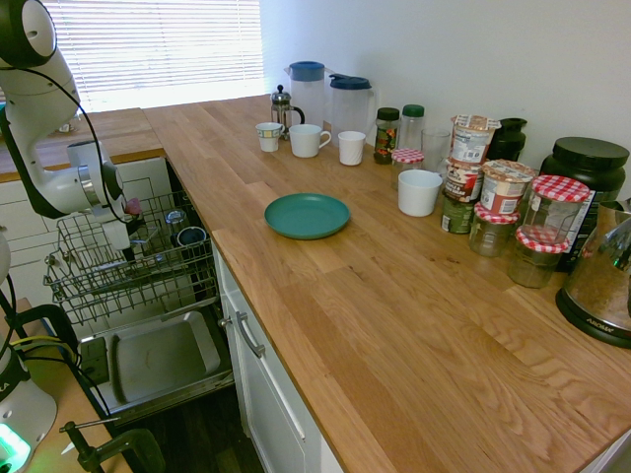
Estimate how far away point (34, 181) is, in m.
0.767
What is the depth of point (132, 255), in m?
1.066
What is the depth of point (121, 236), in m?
0.942
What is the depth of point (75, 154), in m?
0.864
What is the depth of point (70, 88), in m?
0.671
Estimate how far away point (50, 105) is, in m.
0.660
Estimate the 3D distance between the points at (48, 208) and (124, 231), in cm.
17.0
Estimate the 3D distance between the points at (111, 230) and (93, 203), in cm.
9.5
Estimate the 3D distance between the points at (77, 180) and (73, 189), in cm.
2.1
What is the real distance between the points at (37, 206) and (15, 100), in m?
0.238
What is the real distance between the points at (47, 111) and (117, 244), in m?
0.368
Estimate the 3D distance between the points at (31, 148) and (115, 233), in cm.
27.2
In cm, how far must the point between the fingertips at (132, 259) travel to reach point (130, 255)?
2.6
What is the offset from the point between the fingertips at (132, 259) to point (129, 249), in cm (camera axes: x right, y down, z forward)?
0.9, -2.9, -3.5
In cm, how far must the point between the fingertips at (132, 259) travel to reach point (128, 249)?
4.7
